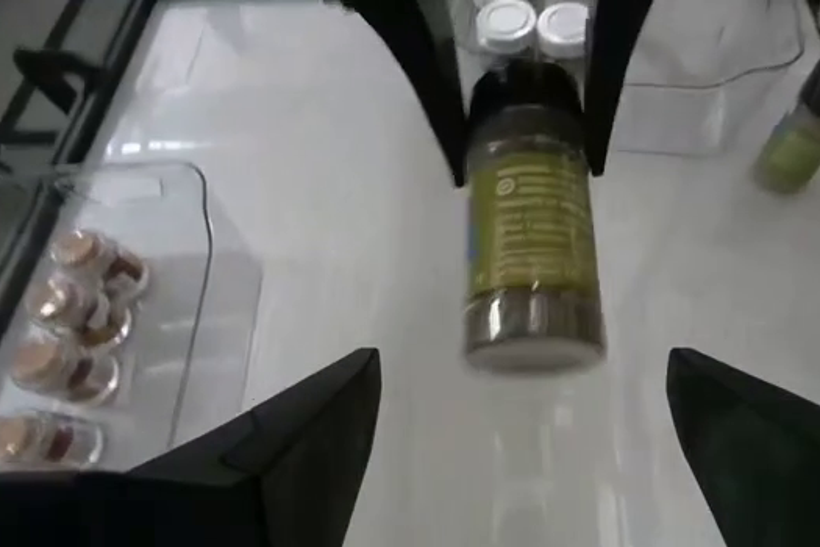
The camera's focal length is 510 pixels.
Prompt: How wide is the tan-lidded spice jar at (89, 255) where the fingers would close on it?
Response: 3.3 cm

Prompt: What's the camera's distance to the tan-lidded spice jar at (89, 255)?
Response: 37.3 cm

